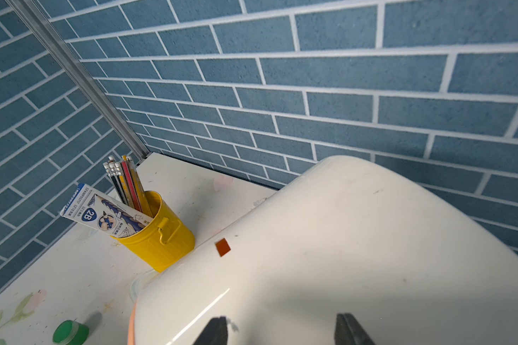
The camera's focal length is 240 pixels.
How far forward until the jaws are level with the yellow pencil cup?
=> 0.253 m more.
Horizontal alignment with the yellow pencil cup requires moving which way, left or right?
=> Going by the photo, left.
